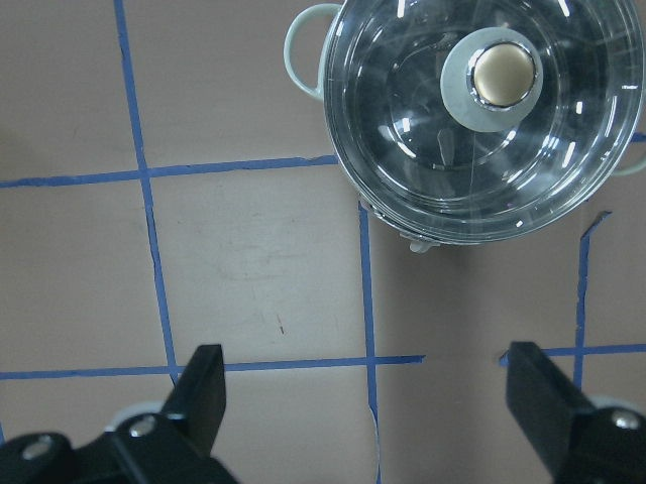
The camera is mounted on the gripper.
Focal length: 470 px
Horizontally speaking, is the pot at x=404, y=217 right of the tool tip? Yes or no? Yes.
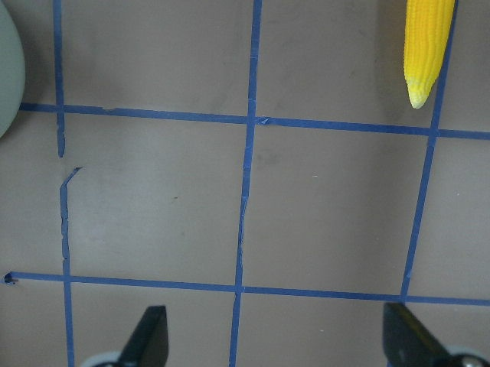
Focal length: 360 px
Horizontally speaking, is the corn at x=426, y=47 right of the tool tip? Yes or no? Yes.
